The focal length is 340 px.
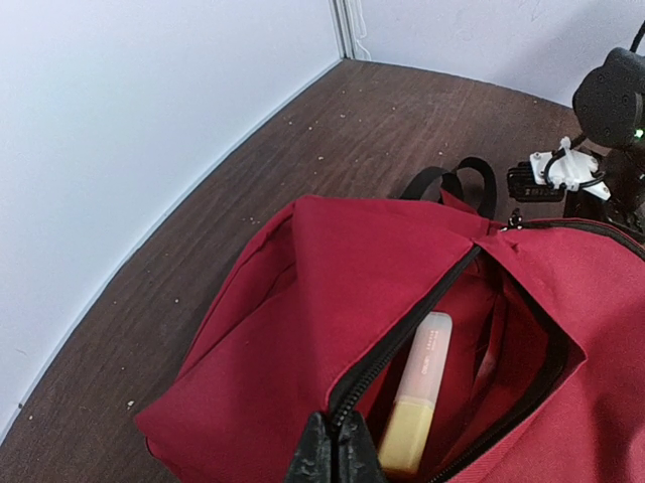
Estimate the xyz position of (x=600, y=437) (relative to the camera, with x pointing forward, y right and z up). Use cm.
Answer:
(13.9, 16.2, -11.2)

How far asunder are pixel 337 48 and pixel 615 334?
755 mm

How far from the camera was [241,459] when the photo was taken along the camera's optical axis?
16.2cm

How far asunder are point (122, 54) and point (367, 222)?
1.326 ft

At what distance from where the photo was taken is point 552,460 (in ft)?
0.442

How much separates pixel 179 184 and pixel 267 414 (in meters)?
0.434

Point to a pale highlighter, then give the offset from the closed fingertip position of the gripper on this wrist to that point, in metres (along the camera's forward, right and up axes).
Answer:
(418, 387), offset (0.085, 0.049, -0.025)

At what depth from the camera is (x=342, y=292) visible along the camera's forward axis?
0.514 ft

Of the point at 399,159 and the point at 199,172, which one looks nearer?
the point at 399,159

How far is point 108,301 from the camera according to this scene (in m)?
0.406

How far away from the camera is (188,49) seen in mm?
421

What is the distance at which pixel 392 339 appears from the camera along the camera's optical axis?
0.393ft

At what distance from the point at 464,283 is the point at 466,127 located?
343 millimetres

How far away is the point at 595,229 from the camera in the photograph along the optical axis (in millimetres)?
208

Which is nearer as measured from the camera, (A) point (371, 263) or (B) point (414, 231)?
(A) point (371, 263)

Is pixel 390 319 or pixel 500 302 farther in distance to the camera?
pixel 500 302

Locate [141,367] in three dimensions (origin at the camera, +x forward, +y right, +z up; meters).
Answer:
(0.338, -0.221, -0.135)

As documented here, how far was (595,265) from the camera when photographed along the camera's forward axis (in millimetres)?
202
